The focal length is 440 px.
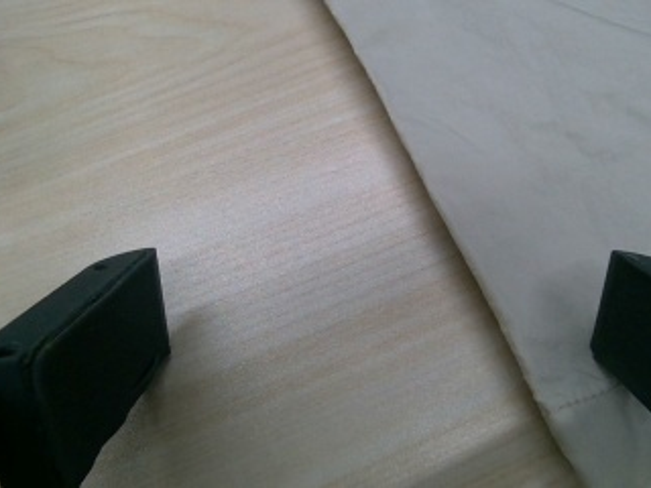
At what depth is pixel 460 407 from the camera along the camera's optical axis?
0.093 m

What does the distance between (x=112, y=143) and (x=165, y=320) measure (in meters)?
0.060

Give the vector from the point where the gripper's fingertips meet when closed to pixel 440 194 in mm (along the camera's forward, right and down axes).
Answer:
(1, 17, -21)

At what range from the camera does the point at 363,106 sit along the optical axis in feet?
0.422

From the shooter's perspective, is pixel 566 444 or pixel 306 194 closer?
pixel 566 444

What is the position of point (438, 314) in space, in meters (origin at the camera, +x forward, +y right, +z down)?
(0.101, 0.026, 0.016)

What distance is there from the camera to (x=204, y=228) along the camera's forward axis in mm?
113

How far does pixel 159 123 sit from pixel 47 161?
0.032m

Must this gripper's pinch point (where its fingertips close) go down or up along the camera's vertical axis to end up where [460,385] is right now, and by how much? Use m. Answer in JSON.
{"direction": "down", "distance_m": 0.023}

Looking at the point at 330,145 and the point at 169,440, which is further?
the point at 330,145

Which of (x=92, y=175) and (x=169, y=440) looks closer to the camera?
(x=169, y=440)

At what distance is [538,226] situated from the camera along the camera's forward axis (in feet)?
0.358

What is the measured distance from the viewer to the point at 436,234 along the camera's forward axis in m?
0.110

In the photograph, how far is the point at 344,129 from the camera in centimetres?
12.5

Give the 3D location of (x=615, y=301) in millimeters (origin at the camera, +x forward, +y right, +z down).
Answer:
(78, 52, 10)

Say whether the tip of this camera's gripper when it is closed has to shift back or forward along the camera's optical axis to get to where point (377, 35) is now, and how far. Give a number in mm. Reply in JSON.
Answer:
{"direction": "forward", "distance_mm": 27}

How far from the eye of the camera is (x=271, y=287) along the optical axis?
106 mm

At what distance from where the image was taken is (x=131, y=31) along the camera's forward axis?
146mm

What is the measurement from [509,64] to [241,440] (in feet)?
0.420

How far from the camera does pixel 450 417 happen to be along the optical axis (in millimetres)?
92

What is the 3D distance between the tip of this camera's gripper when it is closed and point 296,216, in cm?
2.5

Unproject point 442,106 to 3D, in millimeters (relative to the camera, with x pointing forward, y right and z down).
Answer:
(127, 34, -40)

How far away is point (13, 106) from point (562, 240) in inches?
6.26

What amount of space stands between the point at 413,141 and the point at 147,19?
9.9cm

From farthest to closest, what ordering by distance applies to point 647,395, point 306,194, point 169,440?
point 306,194, point 169,440, point 647,395

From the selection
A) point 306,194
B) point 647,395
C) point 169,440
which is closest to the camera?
point 647,395

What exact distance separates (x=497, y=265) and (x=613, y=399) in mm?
36
